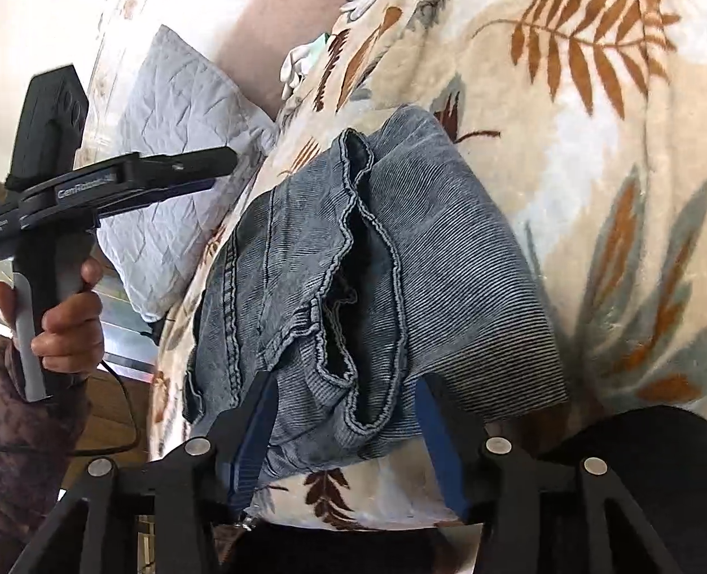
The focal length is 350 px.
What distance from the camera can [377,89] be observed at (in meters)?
0.24

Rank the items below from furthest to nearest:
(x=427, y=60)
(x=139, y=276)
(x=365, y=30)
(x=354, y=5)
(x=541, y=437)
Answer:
(x=139, y=276)
(x=354, y=5)
(x=365, y=30)
(x=427, y=60)
(x=541, y=437)

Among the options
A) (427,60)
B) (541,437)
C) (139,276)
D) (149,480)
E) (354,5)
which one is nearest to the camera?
(149,480)

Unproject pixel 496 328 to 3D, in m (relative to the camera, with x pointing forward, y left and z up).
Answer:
(0.115, -0.051, -0.015)

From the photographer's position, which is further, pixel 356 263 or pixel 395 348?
pixel 356 263

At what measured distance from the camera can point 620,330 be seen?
103mm

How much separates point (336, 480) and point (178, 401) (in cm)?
44.1

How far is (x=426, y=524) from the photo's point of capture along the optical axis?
182mm

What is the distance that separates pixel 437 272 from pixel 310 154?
1.040 feet

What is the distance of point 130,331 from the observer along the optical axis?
1041 millimetres

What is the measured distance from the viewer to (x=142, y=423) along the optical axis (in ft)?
2.95

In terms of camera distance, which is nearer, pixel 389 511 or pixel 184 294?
pixel 389 511

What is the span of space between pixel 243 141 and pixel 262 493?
20.34 inches

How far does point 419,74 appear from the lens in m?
0.25

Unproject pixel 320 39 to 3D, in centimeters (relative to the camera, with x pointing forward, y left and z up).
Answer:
(54.8, 6.0, 48.1)

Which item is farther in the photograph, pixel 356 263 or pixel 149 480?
pixel 356 263

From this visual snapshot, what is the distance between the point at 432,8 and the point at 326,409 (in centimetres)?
37.9

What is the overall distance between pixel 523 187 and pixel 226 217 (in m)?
0.60

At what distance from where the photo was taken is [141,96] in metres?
0.53

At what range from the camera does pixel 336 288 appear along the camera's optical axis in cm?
16.4

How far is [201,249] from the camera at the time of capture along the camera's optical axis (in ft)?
2.24

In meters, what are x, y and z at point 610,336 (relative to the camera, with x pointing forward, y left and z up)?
(0.106, -0.099, -0.019)

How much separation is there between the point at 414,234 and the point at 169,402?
2.076 feet
